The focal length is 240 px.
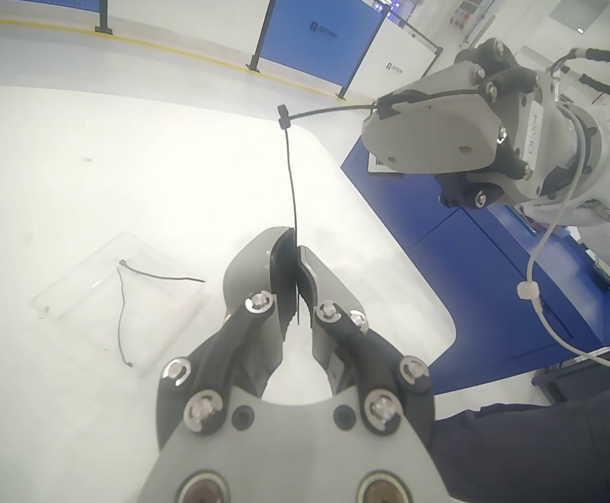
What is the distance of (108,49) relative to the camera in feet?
5.858

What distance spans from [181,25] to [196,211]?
3.062 meters

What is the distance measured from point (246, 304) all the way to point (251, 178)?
364mm

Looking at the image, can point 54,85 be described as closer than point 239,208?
No

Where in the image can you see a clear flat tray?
[158,332]

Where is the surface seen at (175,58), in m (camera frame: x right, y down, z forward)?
(-1.232, -1.847, 2.149)

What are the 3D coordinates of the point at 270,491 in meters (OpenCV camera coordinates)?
(-0.007, 0.049, 0.046)

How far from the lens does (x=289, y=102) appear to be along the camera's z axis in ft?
8.664

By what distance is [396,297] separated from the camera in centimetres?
39.3

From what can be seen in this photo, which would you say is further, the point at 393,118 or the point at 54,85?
the point at 54,85

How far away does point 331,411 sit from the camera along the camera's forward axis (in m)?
0.061

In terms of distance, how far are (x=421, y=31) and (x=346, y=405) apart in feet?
16.663

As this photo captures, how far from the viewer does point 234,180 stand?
15.43 inches

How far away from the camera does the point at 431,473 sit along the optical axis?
49 millimetres

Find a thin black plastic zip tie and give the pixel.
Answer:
(291, 186)

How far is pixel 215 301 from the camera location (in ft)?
0.857

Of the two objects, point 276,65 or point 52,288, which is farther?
point 276,65

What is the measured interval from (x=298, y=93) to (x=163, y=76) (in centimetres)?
161.7

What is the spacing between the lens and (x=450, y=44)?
3.483 metres
